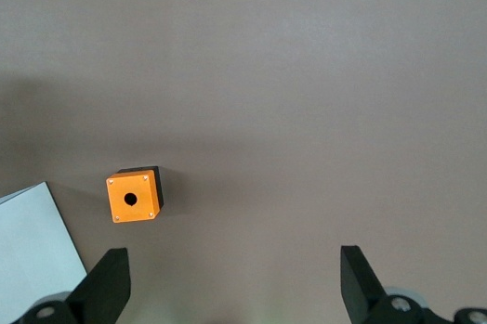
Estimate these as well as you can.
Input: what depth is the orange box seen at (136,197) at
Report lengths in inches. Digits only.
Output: 23.5
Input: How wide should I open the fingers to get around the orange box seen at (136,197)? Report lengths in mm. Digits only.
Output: 84
